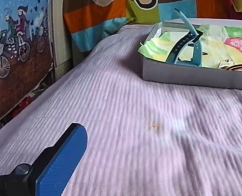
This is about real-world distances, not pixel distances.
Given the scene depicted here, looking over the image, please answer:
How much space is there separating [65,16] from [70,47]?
0.24 m

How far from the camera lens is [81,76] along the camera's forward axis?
0.936 feet

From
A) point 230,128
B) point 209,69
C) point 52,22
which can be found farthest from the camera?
point 52,22

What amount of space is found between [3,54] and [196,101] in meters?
0.83

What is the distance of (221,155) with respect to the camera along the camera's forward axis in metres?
0.16

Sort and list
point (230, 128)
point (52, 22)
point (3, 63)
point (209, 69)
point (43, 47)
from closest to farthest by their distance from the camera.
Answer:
point (230, 128) → point (209, 69) → point (3, 63) → point (43, 47) → point (52, 22)

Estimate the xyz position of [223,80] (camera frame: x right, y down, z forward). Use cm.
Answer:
(14.1, -2.2, 26.3)

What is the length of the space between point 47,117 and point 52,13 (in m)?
1.26

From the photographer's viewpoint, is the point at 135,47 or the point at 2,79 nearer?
the point at 135,47

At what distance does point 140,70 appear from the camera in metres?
0.32

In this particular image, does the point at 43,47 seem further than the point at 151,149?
Yes

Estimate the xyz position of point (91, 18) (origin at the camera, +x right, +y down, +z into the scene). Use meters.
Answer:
(-0.220, -0.527, 1.344)

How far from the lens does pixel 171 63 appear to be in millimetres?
273

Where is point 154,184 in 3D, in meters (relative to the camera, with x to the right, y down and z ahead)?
(0.021, 0.064, 0.142)

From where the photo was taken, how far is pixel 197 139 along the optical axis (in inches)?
7.38

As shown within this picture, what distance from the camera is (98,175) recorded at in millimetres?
150

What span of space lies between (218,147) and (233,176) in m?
0.04

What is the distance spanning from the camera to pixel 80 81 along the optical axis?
0.27 metres

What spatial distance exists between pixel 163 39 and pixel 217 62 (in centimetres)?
14.5

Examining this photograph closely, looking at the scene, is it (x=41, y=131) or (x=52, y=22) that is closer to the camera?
(x=41, y=131)

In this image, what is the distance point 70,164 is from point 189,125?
148 mm

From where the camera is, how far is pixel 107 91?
0.25m

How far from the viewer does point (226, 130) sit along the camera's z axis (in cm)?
20.1
